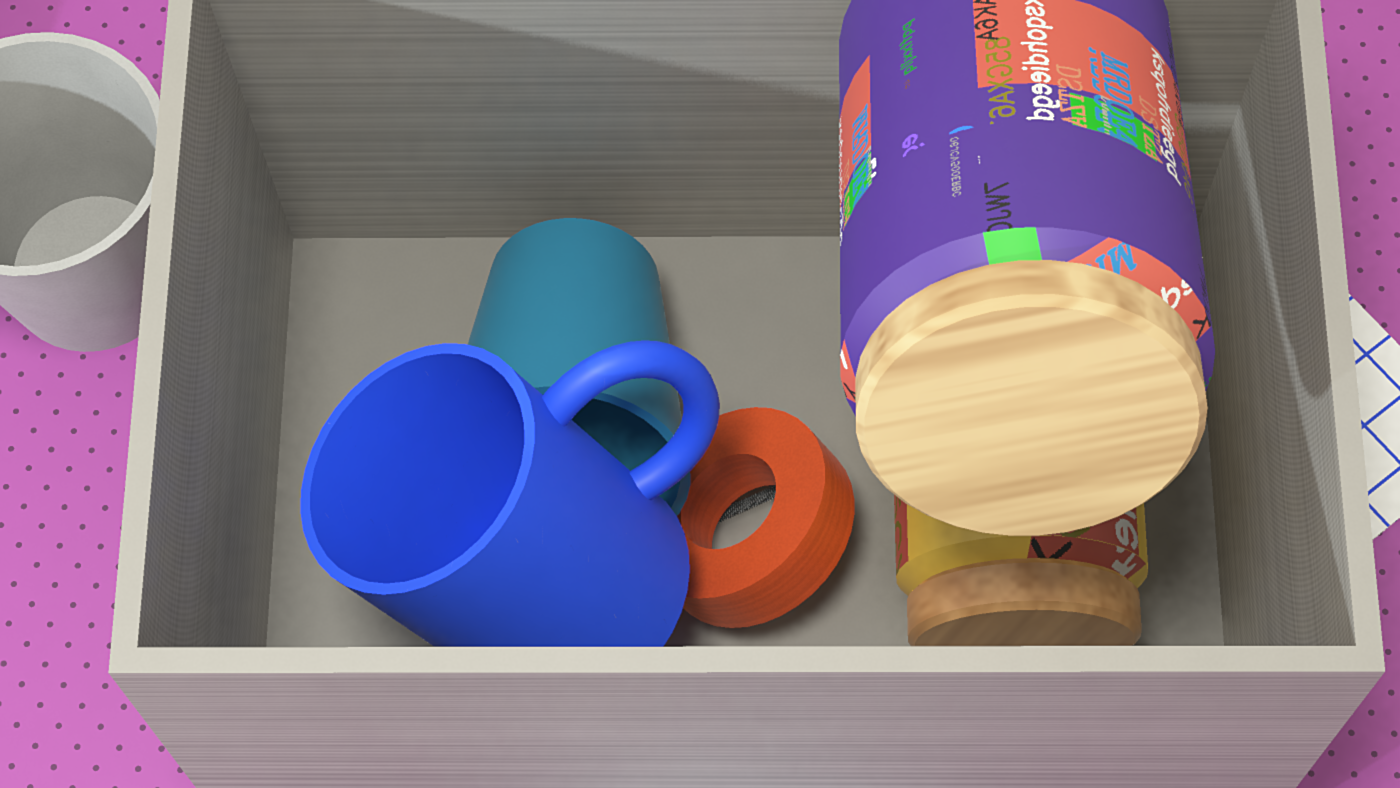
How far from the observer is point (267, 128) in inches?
31.38

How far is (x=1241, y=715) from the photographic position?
66.9 centimetres

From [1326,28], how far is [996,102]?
29.4cm

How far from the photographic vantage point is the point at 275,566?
2.703 feet

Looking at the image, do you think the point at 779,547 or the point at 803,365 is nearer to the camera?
the point at 779,547

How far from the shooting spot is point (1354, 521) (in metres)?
0.648

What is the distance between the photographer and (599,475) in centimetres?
72.2

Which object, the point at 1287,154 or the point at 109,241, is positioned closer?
the point at 1287,154

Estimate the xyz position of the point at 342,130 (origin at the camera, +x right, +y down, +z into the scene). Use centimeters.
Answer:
(-10.5, -7.8, 79.8)

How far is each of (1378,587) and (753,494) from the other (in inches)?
7.55

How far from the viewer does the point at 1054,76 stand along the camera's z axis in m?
0.646

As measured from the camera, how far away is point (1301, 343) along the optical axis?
0.697 m

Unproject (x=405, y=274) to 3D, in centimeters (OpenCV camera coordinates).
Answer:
(-9.4, -3.8, 86.1)

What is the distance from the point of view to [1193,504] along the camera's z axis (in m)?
0.827

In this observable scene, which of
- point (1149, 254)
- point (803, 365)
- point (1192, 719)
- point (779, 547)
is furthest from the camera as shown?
point (803, 365)

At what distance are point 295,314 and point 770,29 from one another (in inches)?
7.89

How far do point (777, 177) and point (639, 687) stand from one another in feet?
0.745
